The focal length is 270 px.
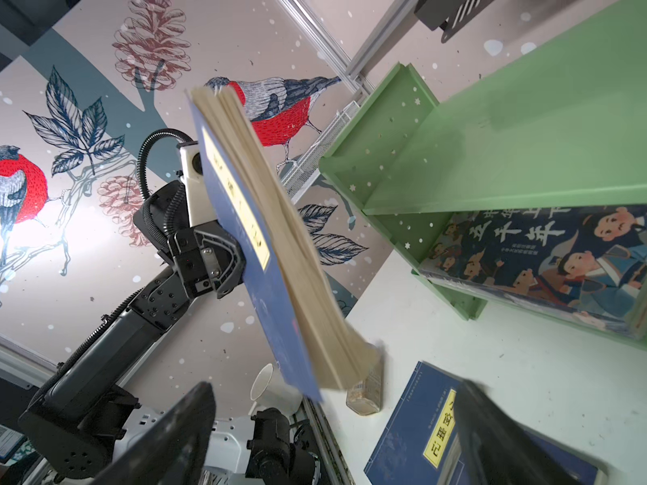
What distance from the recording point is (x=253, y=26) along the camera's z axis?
0.724m

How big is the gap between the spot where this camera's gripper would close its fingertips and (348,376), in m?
0.052

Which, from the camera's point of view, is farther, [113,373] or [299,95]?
[299,95]

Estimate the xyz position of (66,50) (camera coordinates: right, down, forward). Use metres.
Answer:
(-0.569, -0.400, 0.623)

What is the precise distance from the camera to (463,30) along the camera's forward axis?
51.9 cm

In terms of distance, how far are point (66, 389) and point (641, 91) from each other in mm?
617

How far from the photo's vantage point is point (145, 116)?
67.6 centimetres

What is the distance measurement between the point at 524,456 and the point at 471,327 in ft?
1.461

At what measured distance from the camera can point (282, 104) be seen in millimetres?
763

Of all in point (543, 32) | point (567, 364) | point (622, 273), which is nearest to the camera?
point (622, 273)

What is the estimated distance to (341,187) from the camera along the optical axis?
1.198 ft

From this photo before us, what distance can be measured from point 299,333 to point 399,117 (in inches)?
13.61

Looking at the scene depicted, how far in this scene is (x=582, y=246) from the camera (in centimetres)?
23.6

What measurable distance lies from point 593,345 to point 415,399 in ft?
0.804

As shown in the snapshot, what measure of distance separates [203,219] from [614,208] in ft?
1.303

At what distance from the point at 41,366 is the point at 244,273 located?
0.712 meters

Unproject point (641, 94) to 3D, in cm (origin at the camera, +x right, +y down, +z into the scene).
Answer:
(16.9, -7.4, 13.7)

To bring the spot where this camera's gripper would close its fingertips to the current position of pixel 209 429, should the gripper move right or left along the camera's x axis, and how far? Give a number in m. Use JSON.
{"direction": "left", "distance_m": 0.041}

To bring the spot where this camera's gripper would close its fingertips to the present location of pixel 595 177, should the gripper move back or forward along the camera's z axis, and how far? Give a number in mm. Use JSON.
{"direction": "forward", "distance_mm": 34}

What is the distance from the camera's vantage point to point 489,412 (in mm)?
76

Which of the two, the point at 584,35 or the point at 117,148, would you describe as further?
the point at 117,148

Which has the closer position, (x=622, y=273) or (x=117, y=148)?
(x=622, y=273)

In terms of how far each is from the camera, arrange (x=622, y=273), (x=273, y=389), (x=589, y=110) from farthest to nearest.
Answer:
1. (x=273, y=389)
2. (x=622, y=273)
3. (x=589, y=110)

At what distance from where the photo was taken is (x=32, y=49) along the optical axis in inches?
23.89

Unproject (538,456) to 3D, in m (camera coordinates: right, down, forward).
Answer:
(0.050, 0.047, 0.062)

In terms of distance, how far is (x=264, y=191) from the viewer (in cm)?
15.6

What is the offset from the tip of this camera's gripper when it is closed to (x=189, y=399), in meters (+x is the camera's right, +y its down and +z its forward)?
(-0.043, -0.005, -0.011)
